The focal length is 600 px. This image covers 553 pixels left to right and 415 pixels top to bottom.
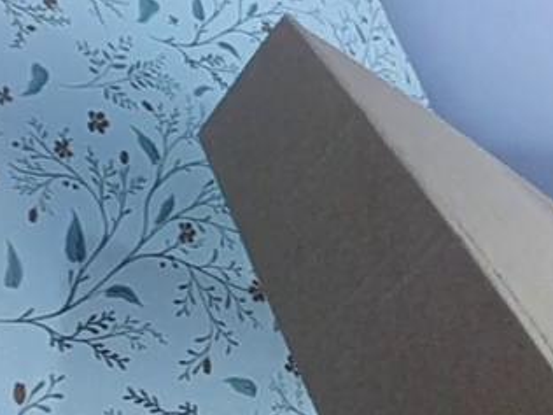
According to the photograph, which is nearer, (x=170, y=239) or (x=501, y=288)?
(x=501, y=288)

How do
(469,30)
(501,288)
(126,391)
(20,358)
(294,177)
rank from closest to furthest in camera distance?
(501,288)
(294,177)
(20,358)
(126,391)
(469,30)

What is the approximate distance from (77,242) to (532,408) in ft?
0.943

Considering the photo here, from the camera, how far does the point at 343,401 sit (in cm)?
14.5

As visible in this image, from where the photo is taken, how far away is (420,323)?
13.6 cm

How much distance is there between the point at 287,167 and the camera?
190 millimetres

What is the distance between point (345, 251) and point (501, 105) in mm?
720

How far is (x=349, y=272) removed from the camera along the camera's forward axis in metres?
0.159

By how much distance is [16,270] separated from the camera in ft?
0.996

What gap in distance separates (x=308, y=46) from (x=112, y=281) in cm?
21.1

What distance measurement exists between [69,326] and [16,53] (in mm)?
172

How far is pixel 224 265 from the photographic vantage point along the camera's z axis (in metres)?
0.423

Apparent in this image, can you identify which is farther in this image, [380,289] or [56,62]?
[56,62]

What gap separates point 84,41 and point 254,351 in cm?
24.8

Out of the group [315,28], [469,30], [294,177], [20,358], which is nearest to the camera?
[294,177]

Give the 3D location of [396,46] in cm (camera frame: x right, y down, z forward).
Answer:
(16.4, -21.9, 78.3)

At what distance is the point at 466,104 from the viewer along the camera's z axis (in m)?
0.826

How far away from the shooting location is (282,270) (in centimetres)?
17.8

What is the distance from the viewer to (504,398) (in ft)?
0.374

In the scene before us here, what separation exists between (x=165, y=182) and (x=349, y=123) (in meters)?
0.250

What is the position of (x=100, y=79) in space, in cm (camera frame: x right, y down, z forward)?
(-12.0, -8.7, 38.9)

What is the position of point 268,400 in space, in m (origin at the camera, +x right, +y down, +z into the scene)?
(-0.005, 0.138, 0.412)

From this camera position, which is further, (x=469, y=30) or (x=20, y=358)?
(x=469, y=30)
